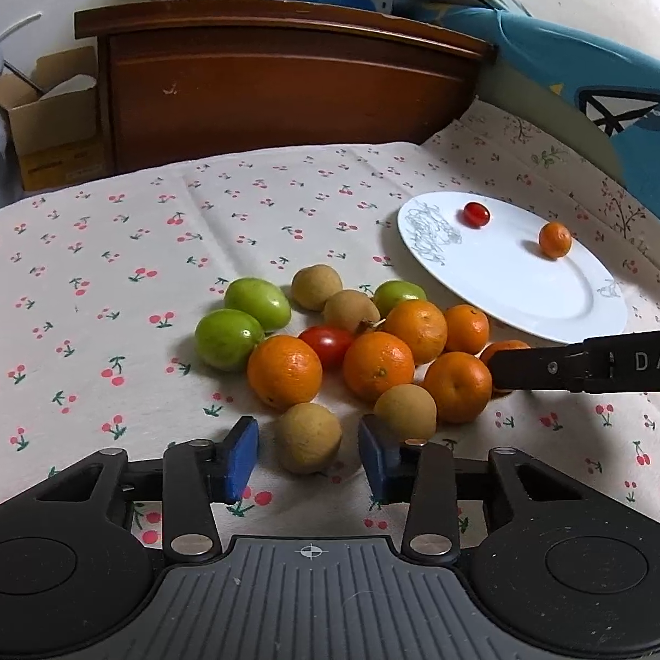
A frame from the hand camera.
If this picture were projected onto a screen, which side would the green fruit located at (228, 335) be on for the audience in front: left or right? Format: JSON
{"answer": "left"}
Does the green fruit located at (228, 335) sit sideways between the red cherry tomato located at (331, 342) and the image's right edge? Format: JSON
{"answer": "no"}
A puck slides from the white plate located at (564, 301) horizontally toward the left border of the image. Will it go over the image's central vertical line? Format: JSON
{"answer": "yes"}
